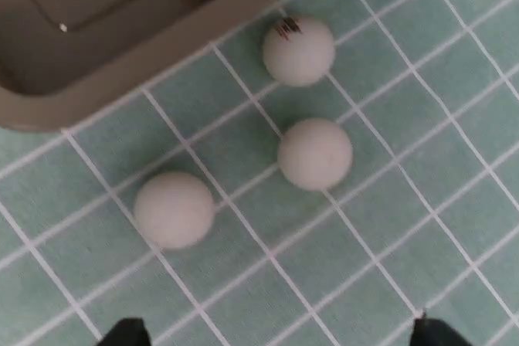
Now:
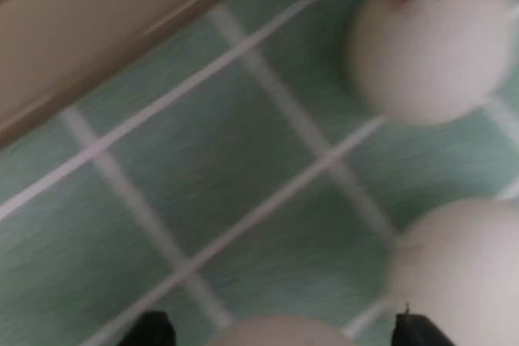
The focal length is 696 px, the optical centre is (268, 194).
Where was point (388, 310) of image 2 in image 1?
[277, 168]
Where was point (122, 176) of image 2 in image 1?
[158, 101]
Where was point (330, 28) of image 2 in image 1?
[257, 37]
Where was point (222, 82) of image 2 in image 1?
[204, 60]
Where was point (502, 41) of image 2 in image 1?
[328, 50]
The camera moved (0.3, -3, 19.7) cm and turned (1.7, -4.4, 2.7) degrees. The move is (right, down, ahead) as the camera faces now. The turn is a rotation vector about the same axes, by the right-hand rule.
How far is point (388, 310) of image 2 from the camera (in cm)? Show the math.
In image 1: (277, 168)
Lens distortion: small
Corrected for the turn = (277, 168) rotated by (-1.7, 4.4, -2.7) degrees = (330, 187)
Disparity in y = 187 − 310 = -123 px
Pixels from centre = 187 − 194 = -7 px
Depth = (focal length × move down − pixels from centre × move ahead) ÷ disparity = (696 × (-3) − (-7) × 19.7) ÷ (-123) = (-2088 − (-137.9)) ÷ (-123) = -1950.1 ÷ (-123) = 15.9 cm
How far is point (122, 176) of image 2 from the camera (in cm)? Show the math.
In image 1: (158, 101)
Lens distortion: small
Corrected for the turn = (158, 101) rotated by (-1.7, 4.4, -2.7) degrees = (209, 127)
Disparity in x = 209 − 122 = 87 px
Pixels from centre = 209 − 268 = -59 px
Depth = (focal length × move right − pixels from centre × move ahead) ÷ disparity = (696 × 0.3 − (-59) × 19.7) ÷ 87 = (208.8 − (-1162.3)) ÷ 87 = 1371.1 ÷ 87 = 15.8 cm
